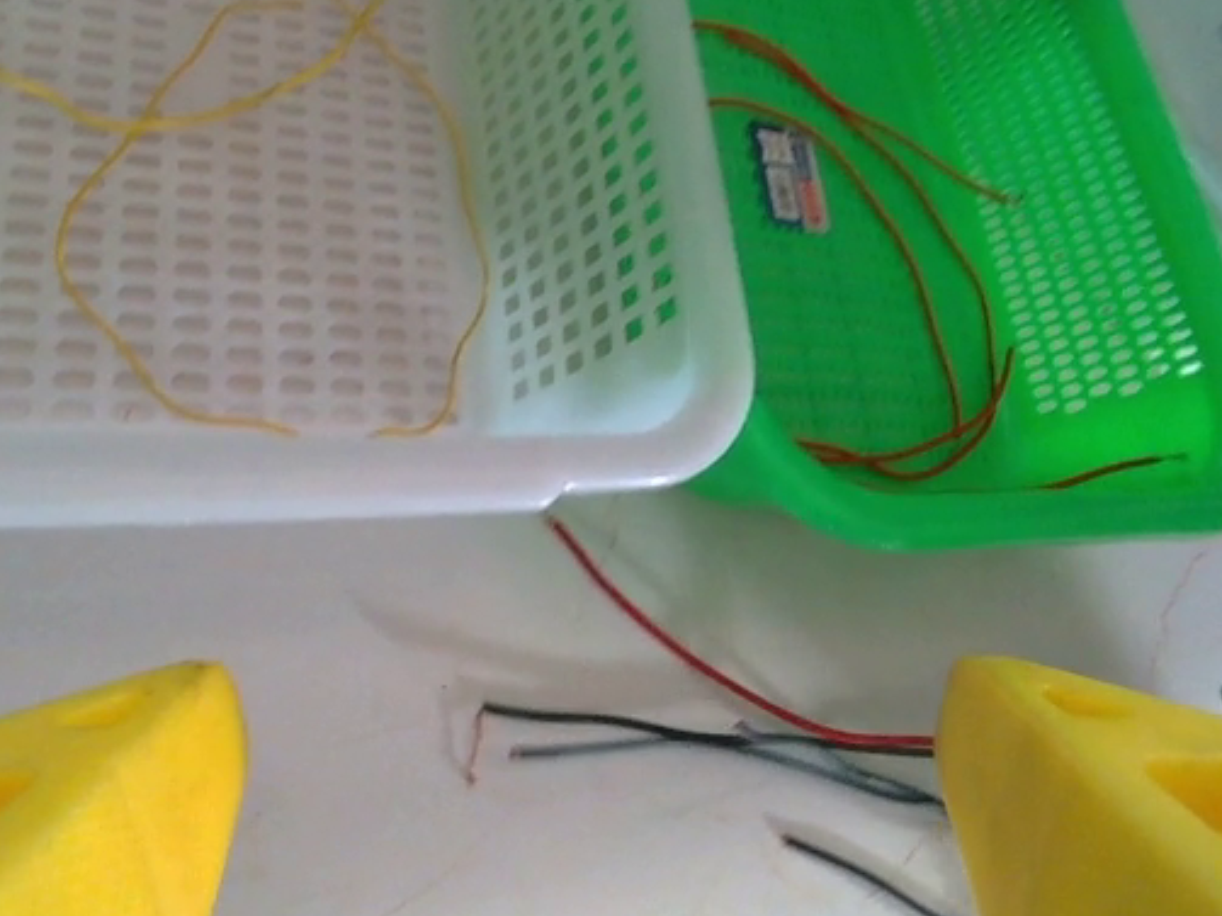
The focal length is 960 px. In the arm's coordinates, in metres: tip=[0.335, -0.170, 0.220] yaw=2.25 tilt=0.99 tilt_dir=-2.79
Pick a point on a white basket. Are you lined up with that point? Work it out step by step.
White basket: pixel (285, 258)
Spot straight below the gripper: (260, 785)
Offset right in the image ≈ -0.015 m (as if seen from straight overhead; perspective puts the point's pixel right of the landing spot)
Offset up in the image ≈ 0.158 m
Image right, in the arm's axes = (cos(yaw), sin(yaw)) = (cos(2.25), sin(2.25)) = (-0.628, 0.778)
Image up, in the arm's axes = (-sin(yaw), cos(yaw)) = (-0.778, -0.628)
Move = offset right × image right + offset up × image up = -0.015 × (-0.628, 0.778) + 0.158 × (-0.778, -0.628) = (-0.114, -0.111) m
Target = tip + move = (0.335, -0.170) + (-0.114, -0.111) = (0.221, -0.281) m
Distance to move = √((-0.114)² + (-0.111)²) = 0.159 m
Lined up (within 0.02 m)? 0.159 ≥ 0.02, so no
